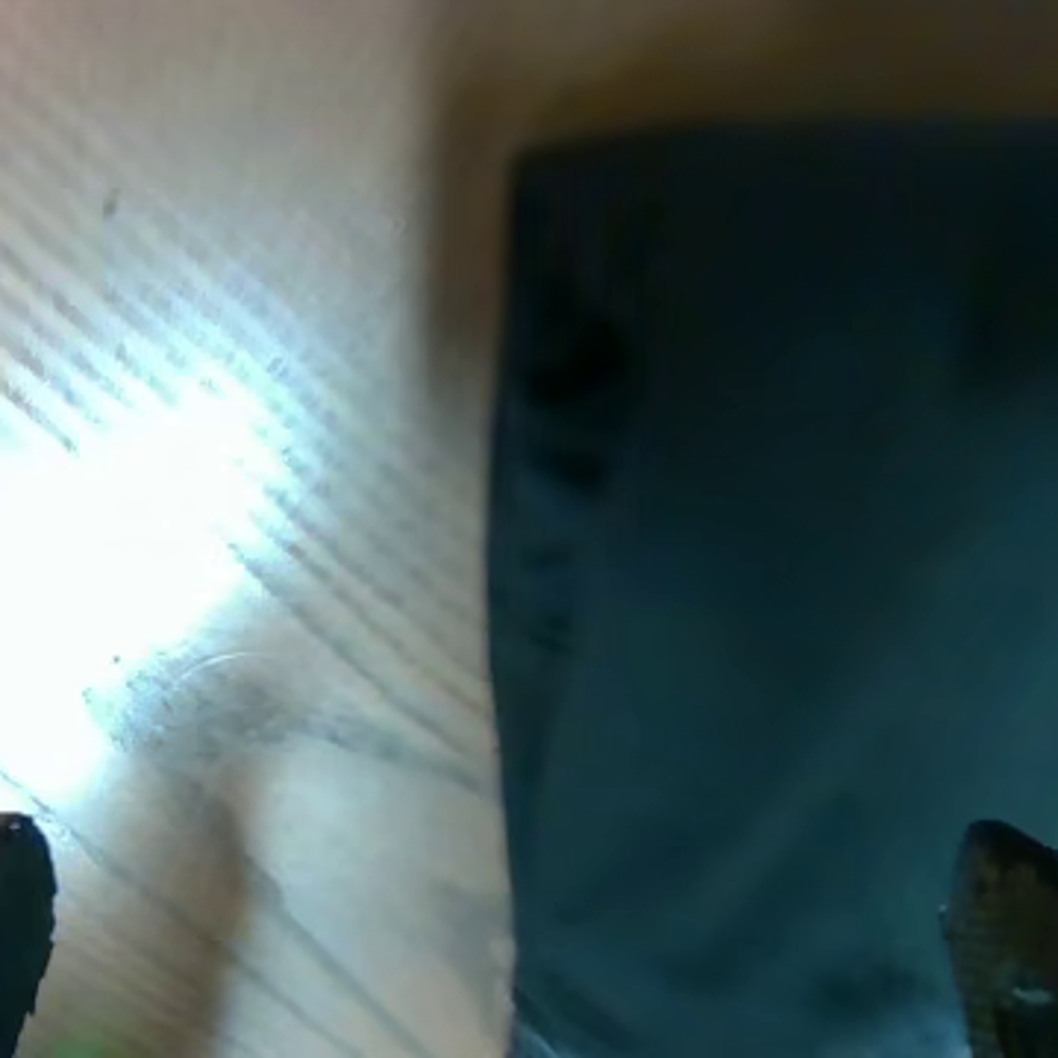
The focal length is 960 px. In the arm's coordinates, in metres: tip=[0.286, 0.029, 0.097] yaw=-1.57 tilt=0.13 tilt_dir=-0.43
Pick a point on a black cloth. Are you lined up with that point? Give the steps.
Black cloth: pixel (953, 545)
Where the gripper would land: (454, 523)
Error right in the image ≈ 0.102 m
Error up in the image ≈ -0.002 m
Image right, in the arm's axes = (cos(yaw), sin(yaw)) = (cos(-1.57), sin(-1.57)) = (0.001, -1.000)
Image up, in the arm's axes = (-sin(yaw), cos(yaw)) = (1.000, 0.001)
Move = error right × image right + error up × image up = 0.102 × (0.001, -1.000) + (-0.002) × (1.000, 0.001) = (-0.002, -0.102) m
New position = tip + move = (0.286, 0.029) + (-0.002, -0.102) = (0.284, -0.073) m
Distance to move = √((-0.002)² + (-0.102)²) = 0.102 m
Lined up (within 0.02 m)? 0.102 ≥ 0.02, so no
